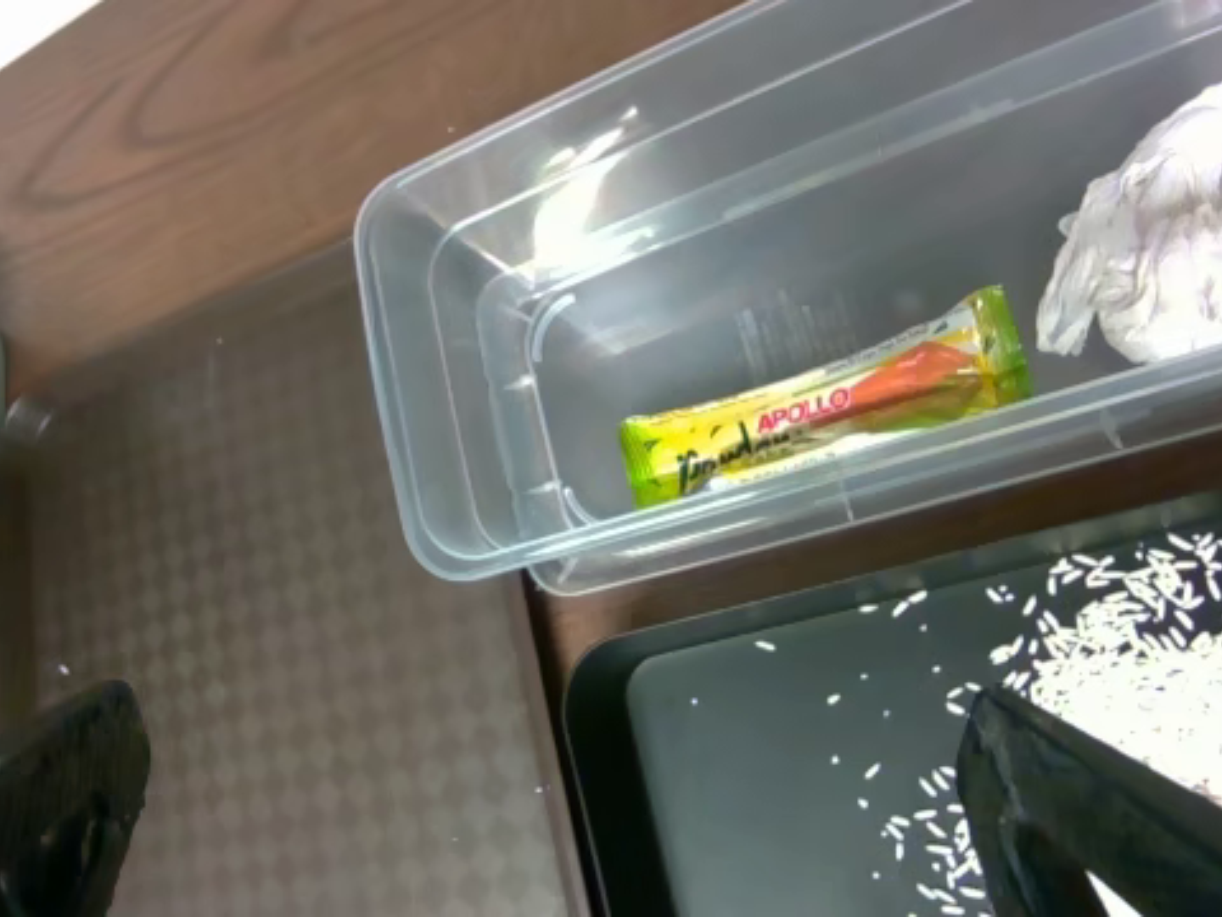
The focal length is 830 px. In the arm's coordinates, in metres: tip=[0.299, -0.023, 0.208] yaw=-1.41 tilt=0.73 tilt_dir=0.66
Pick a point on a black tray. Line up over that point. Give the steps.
Black tray: pixel (729, 826)
Spot straight below the gripper: (784, 665)
Gap right in the picture ≈ -0.021 m
Gap up in the picture ≈ -0.055 m
Picture right, in the arm's axes = (cos(yaw), sin(yaw)) = (cos(-1.41), sin(-1.41)) = (0.160, -0.987)
Picture up, in the arm's axes = (-sin(yaw), cos(yaw)) = (0.987, 0.160)
Move = gap right · picture right + gap up · picture up = -0.021 · (0.160, -0.987) + (-0.055) · (0.987, 0.160) = (-0.058, 0.012) m
New position = tip + move = (0.299, -0.023) + (-0.058, 0.012) = (0.241, -0.011) m
Distance to move = √((-0.058)² + 0.012²) = 0.059 m
Lined up before moving (within 0.02 m)? 0.059 ≥ 0.02, so no
